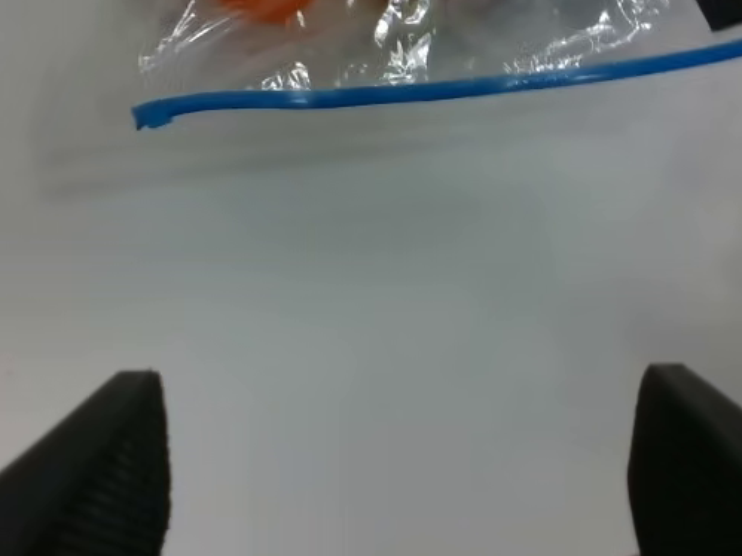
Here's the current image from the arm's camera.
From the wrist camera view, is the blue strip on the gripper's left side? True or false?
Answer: True
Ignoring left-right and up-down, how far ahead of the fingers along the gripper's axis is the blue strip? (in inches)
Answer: 11 inches
